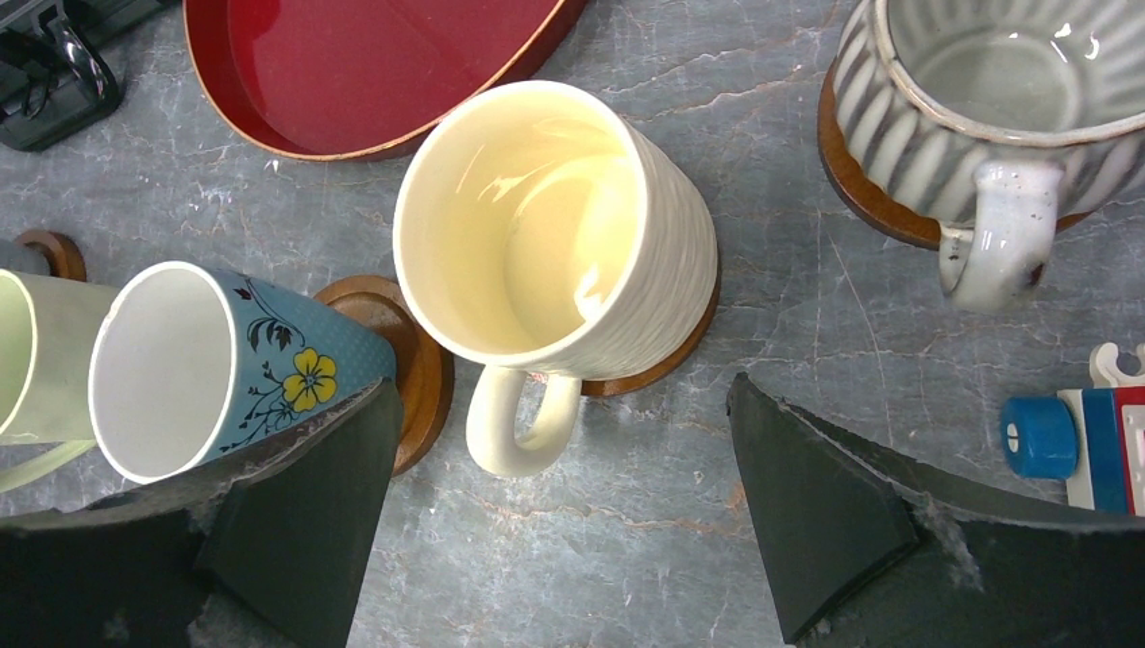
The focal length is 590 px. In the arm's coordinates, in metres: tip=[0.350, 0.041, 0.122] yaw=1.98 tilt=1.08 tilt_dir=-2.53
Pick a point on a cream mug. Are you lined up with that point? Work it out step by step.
Cream mug: pixel (554, 232)
Going straight down, the gripper lands at: (658, 403)
Offset right in the picture ≈ -0.041 m
Offset up in the picture ≈ 0.076 m
Picture right, in the arm's axes = (cos(yaw), sin(yaw)) = (cos(1.98), sin(1.98)) = (-0.398, 0.917)
Picture up, in the arm's axes = (-sin(yaw), cos(yaw)) = (-0.917, -0.398)
Move = offset right × picture right + offset up × picture up = -0.041 × (-0.398, 0.917) + 0.076 × (-0.917, -0.398) = (-0.053, -0.068) m
Target = tip + move = (0.350, 0.041) + (-0.053, -0.068) = (0.297, -0.027) m
Length of the move = √((-0.053)² + (-0.068)²) = 0.086 m
Lined up (within 0.02 m)? 0.086 ≥ 0.02, so no
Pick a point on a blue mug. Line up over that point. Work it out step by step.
Blue mug: pixel (169, 411)
Going straight down, the gripper lands at: (658, 403)
Offset right in the picture ≈ -0.183 m
Offset up in the picture ≈ -0.005 m
Picture right, in the arm's axes = (cos(yaw), sin(yaw)) = (cos(1.98), sin(1.98)) = (-0.398, 0.917)
Picture up, in the arm's axes = (-sin(yaw), cos(yaw)) = (-0.917, -0.398)
Move = offset right × picture right + offset up × picture up = -0.183 × (-0.398, 0.917) + (-0.005) × (-0.917, -0.398) = (0.077, -0.166) m
Target = tip + move = (0.350, 0.041) + (0.077, -0.166) = (0.427, -0.125) m
Length of the move = √(0.077² + (-0.166)²) = 0.183 m
Already lined up (within 0.02 m)? 0.183 ≥ 0.02, so no
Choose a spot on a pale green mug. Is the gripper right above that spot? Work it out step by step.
Pale green mug: pixel (53, 309)
Going straight down, the gripper lands at: (658, 403)
Offset right in the picture ≈ -0.273 m
Offset up in the picture ≈ 0.044 m
Picture right, in the arm's axes = (cos(yaw), sin(yaw)) = (cos(1.98), sin(1.98)) = (-0.398, 0.917)
Picture up, in the arm's axes = (-sin(yaw), cos(yaw)) = (-0.917, -0.398)
Move = offset right × picture right + offset up × picture up = -0.273 × (-0.398, 0.917) + 0.044 × (-0.917, -0.398) = (0.068, -0.268) m
Target = tip + move = (0.350, 0.041) + (0.068, -0.268) = (0.418, -0.227) m
Length of the move = √(0.068² + (-0.268)²) = 0.276 m
Lined up (within 0.02 m)? 0.276 ≥ 0.02, so no
